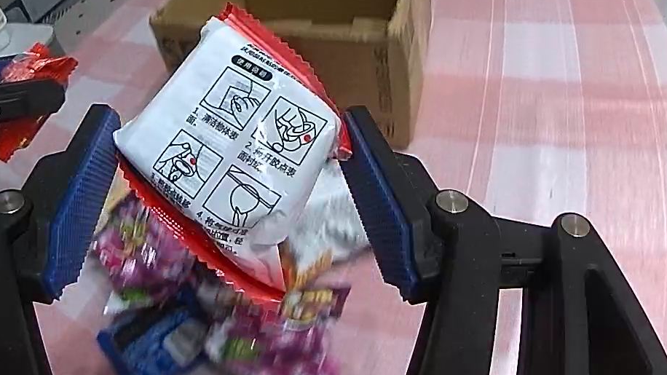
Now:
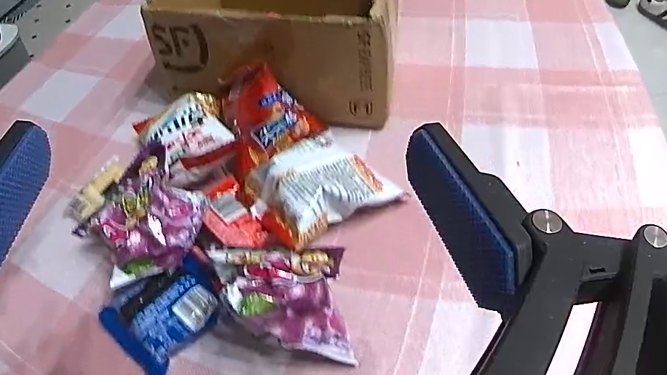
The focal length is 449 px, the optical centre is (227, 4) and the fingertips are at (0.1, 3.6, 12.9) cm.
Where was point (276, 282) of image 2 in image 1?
[264, 329]
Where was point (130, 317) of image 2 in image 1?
[122, 345]
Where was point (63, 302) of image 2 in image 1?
[66, 320]
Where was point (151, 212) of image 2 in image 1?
[147, 243]
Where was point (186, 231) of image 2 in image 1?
[179, 265]
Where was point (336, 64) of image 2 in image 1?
[353, 82]
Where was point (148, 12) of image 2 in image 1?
[157, 25]
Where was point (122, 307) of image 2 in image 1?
[116, 334]
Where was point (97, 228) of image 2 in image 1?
[96, 252]
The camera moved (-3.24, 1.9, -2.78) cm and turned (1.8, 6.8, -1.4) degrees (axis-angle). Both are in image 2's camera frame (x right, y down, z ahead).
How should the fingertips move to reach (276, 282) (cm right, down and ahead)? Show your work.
Match in image 1: (264, 329)
Lens distortion: large, but it mostly cancels out here
With the camera's turn undone = (264, 329) rotated by (-1.8, -6.8, 1.4) degrees = (203, 351)
Parallax in x = 203 - 276 = -73 px
Pixels from centre = 203 - 227 = -24 px
Depth = (focal length × move right - pixels from centre × move ahead) / parallax = (449 × (-3.24) - (-24) × (-2.78)) / (-73) = (-1454.76 - 66.72) / (-73) = -1521.48 / (-73) = 20.8 cm
Right of the camera ≈ 2.7 cm
Down from the camera ≈ 15.0 cm
Offset = (right, down, depth) - fingertips = (2.7, 15.0, 20.8) - (0.1, 3.6, 12.9) = (2.6, 11.4, 7.9) cm
Between the fingers? no
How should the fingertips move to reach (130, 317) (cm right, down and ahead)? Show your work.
Match in image 1: (122, 345)
Lens distortion: too large to triangulate
Estimated depth ≈ 21.5 cm
Right of the camera ≈ -5.8 cm
Down from the camera ≈ 18.7 cm
Offset = (right, down, depth) - fingertips = (-5.8, 18.7, 21.5) - (0.1, 3.6, 12.9) = (-5.9, 15.1, 8.6) cm
Between the fingers? no
